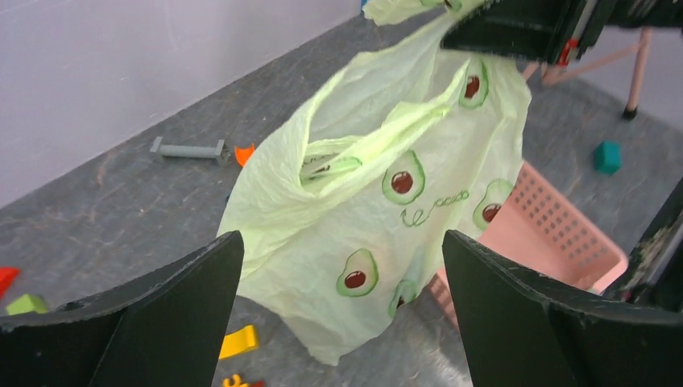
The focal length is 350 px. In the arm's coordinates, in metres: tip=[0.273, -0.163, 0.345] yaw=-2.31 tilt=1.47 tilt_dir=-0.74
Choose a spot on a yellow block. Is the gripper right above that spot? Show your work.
Yellow block: at (240, 342)
Going straight down, the gripper lands at: (351, 361)
Gap right in the picture ~ -0.134 m
Gap up in the picture ~ 0.018 m
Picture right, in the arm's axes = (cos(yaw), sin(yaw)) = (cos(-2.31), sin(-2.31)) = (-0.674, -0.739)
Picture up, in the arm's axes = (-sin(yaw), cos(yaw)) = (0.739, -0.674)
Move = gap right * picture right + gap up * picture up = -0.134 * (-0.674, -0.739) + 0.018 * (0.739, -0.674) = (0.104, 0.087) m
New position = tip + move = (0.273, -0.163) + (0.104, 0.087) = (0.377, -0.076) m
Distance to move = sqrt(0.104**2 + 0.087**2) = 0.136 m
Lined up (within 0.02 m)? 0.136 >= 0.02, so no
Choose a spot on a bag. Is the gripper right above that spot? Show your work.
Bag: at (390, 159)
Going straight down, the gripper lands at: (351, 361)
Gap right in the picture ~ 0.034 m
Gap up in the picture ~ 0.104 m
Picture right, in the arm's axes = (cos(yaw), sin(yaw)) = (cos(-2.31), sin(-2.31)) = (-0.674, -0.739)
Picture up, in the arm's axes = (-sin(yaw), cos(yaw)) = (0.739, -0.674)
Move = gap right * picture right + gap up * picture up = 0.034 * (-0.674, -0.739) + 0.104 * (0.739, -0.674) = (0.054, -0.095) m
New position = tip + move = (0.273, -0.163) + (0.054, -0.095) = (0.327, -0.258) m
Distance to move = sqrt(0.054**2 + (-0.095)**2) = 0.109 m
Lined up (within 0.02 m)? 0.109 >= 0.02, so no
